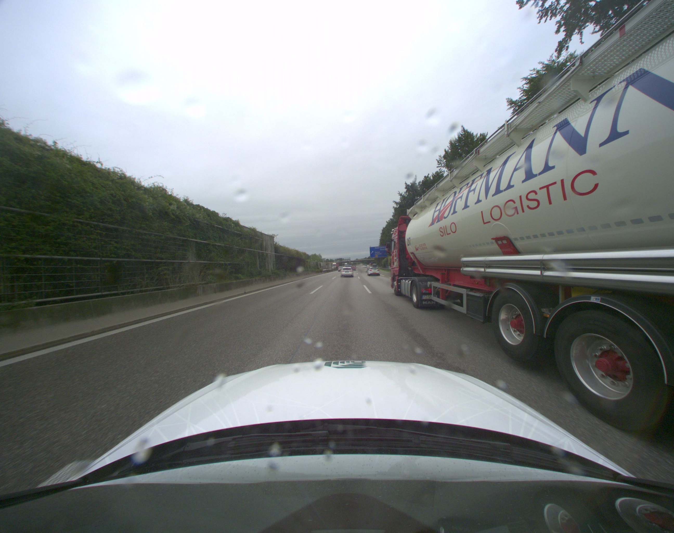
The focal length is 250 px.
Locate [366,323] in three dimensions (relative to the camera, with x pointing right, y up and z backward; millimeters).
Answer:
(661, -1529, -6681)

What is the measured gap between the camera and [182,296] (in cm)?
982

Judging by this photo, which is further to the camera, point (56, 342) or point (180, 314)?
point (180, 314)

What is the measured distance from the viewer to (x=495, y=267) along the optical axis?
4217mm

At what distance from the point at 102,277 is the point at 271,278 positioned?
43.9ft

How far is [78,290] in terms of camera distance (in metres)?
6.79

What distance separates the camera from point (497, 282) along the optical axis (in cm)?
499

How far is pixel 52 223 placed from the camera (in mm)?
6227

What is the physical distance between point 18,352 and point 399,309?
907 centimetres

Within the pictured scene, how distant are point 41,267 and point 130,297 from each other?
1944mm

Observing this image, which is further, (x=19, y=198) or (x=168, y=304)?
(x=168, y=304)

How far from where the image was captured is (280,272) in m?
25.8

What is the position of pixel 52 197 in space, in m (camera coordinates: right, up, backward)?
(-7.13, 1.63, -6.21)

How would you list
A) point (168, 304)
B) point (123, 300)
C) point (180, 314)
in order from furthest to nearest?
1. point (168, 304)
2. point (180, 314)
3. point (123, 300)

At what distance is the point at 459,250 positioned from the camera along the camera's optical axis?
5837mm

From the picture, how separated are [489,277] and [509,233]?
0.90 meters

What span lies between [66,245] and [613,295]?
1076 centimetres

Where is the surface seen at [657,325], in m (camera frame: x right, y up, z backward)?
(2.70, -0.51, -2.15)

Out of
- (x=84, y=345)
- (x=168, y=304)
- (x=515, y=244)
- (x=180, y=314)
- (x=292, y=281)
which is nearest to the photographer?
(x=515, y=244)

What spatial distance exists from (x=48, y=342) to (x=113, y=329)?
1.33 metres

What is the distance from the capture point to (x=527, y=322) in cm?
343

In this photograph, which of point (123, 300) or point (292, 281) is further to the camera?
point (292, 281)

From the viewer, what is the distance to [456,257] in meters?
6.25
